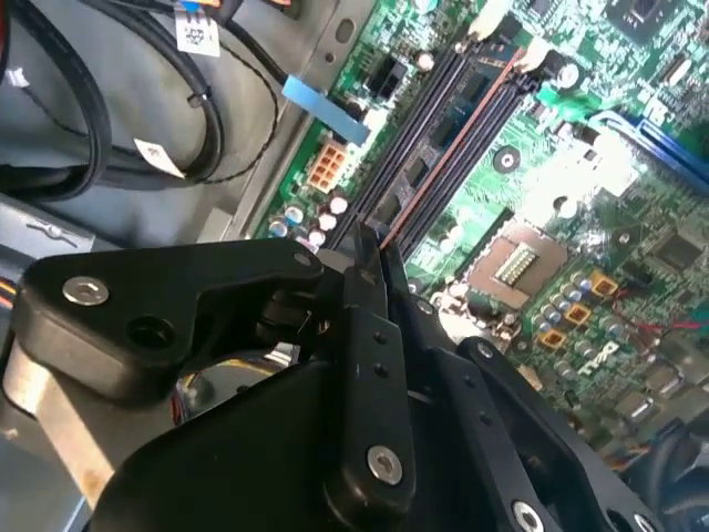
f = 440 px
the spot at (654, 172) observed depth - 19.4 cm
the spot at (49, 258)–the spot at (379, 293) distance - 7.8 cm
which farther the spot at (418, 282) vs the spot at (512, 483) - the spot at (418, 282)
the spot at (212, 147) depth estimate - 19.0 cm
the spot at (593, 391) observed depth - 25.9 cm
